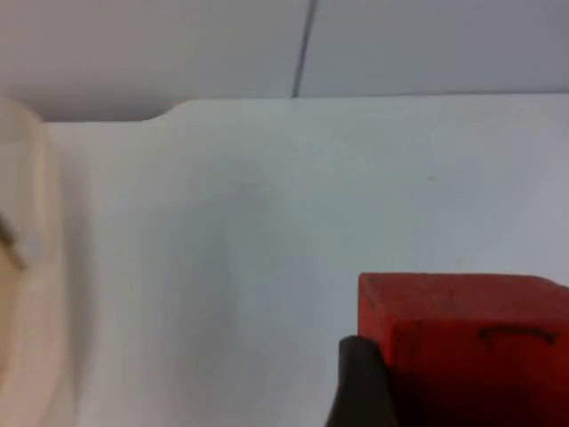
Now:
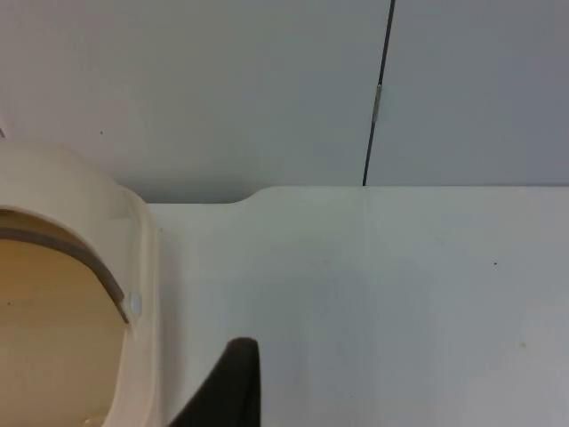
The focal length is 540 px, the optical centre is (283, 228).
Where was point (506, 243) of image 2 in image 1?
[446, 157]
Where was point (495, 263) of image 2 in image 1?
[436, 179]
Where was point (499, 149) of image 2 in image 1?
[440, 55]
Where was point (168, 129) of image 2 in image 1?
[59, 27]
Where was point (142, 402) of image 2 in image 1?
[52, 366]
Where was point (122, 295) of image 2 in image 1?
[15, 236]
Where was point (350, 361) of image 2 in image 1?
[291, 292]
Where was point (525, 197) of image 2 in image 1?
[464, 108]
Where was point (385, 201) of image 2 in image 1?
[319, 115]
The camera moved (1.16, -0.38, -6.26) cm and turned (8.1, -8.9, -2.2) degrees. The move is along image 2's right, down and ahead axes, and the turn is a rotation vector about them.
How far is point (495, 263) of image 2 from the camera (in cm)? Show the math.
Match in image 1: (436, 179)
Lens distortion: small
With the camera's turn undone = (436, 179) rotated by (-8.1, 8.9, 2.2) degrees = (532, 263)
Disparity in x = 532 - 495 = 37 px
Pixels from centre = 532 - 283 = 249 px
Depth = (focal length × move right - pixels from centre × move ahead) / disparity = (540 × 1.16 - 249 × (-6.26)) / 37 = (626.4 - (-1558.74)) / 37 = 2185.14 / 37 = 59.1 cm
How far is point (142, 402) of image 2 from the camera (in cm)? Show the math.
Match in image 1: (52, 366)
Lens distortion: small
With the camera's turn undone = (52, 366) rotated by (-8.1, 8.9, 2.2) degrees = (131, 434)
Disparity in y = 434 - 402 = 32 px
Pixels from centre = 434 - 228 = 206 px
Depth = (focal length × move down - pixels from centre × move ahead) / disparity = (540 × (-0.38) - 206 × (-6.26)) / 32 = (-205.2 - (-1289.56)) / 32 = 1084.36 / 32 = 33.9 cm
